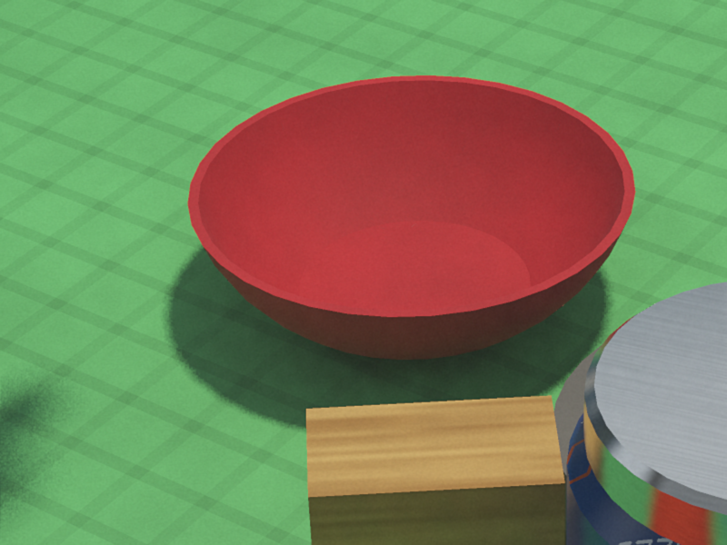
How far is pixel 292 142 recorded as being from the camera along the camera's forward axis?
0.76 meters

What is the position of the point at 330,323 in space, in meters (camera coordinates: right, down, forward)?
(-0.009, 0.014, 0.679)

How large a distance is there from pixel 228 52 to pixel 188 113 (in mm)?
41

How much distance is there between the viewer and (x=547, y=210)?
2.465 ft

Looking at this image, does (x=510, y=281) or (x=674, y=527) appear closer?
(x=674, y=527)

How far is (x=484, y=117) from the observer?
768mm

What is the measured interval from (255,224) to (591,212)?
9.8cm

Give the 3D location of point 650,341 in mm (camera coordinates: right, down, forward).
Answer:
(59, 14, 528)

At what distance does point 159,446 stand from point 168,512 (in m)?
0.03

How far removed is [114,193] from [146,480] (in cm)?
14.3

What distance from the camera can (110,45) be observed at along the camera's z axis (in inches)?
34.37

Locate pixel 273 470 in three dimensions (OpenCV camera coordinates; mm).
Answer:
(-24, 53, 678)

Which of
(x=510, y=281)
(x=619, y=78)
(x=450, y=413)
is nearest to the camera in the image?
(x=450, y=413)

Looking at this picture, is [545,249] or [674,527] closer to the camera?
[674,527]

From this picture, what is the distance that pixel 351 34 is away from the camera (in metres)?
0.87

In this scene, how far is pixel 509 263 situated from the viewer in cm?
74.6

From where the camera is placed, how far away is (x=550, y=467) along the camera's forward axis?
0.59 metres

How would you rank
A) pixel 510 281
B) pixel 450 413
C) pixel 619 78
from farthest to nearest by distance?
pixel 619 78 > pixel 510 281 > pixel 450 413

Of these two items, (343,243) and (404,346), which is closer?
(404,346)

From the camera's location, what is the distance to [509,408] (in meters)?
0.61

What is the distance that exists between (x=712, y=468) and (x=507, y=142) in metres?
0.28

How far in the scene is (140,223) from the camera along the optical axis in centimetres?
78.0
